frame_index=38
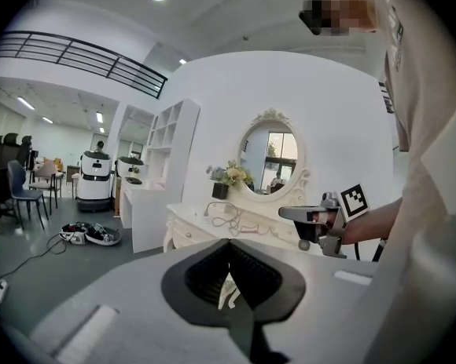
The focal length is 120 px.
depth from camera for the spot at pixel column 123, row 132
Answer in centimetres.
About 293.1 centimetres.

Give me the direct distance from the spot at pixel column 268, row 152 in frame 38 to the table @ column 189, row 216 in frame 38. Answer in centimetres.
About 74.6 centimetres.

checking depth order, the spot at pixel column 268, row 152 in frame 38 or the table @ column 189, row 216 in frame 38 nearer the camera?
The table @ column 189, row 216 in frame 38.

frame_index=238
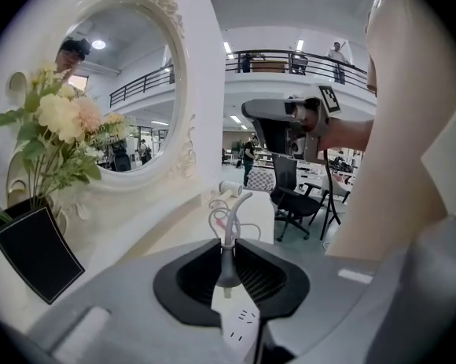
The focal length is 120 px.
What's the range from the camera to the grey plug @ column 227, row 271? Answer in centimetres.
About 9.5 centimetres.

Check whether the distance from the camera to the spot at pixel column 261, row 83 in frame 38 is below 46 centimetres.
No.

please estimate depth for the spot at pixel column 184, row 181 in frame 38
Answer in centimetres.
About 150.7 centimetres.

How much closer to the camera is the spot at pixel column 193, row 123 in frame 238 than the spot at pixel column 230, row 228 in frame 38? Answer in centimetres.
8.5 centimetres.

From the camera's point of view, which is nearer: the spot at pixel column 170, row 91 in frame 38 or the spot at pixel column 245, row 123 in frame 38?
The spot at pixel column 245, row 123 in frame 38.

